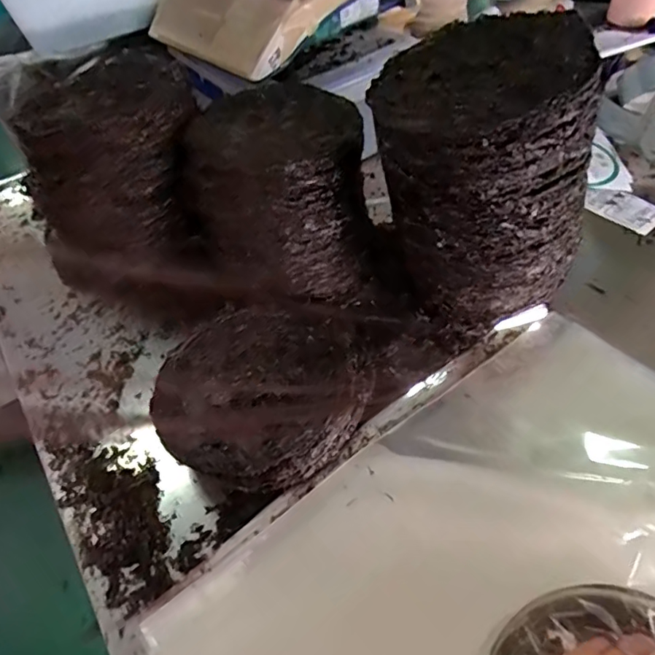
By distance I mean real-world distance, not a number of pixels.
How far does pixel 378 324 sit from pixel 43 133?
1.444 feet

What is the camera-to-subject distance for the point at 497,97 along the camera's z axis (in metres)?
0.444

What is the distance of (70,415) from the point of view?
0.610 meters

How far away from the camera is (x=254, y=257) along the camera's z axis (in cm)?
62.0

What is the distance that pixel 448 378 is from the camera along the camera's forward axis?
1.833ft

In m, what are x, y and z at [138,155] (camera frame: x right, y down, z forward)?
(-0.213, -0.194, 0.586)

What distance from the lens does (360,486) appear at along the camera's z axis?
0.484m

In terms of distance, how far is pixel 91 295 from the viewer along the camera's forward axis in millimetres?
738

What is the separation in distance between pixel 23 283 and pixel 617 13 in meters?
1.325

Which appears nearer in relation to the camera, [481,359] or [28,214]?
[481,359]

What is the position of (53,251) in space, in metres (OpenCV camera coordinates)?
(-0.405, -0.113, 0.767)

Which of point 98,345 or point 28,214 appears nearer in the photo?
point 98,345

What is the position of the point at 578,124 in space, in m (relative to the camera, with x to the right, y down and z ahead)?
(0.210, -0.170, 0.434)

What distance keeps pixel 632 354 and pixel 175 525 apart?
1.733 ft

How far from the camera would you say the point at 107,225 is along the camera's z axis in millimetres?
668

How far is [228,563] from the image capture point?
18.06 inches

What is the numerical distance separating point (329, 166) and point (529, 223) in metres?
0.210

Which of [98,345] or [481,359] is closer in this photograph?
[481,359]

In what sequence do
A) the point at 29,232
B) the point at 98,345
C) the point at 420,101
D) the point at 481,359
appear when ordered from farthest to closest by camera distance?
the point at 29,232
the point at 98,345
the point at 481,359
the point at 420,101

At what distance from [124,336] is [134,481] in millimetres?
207

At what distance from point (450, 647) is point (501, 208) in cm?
38.0

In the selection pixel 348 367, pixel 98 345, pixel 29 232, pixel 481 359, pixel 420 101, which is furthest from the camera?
pixel 29 232

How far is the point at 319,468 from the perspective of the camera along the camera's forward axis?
49.5 centimetres
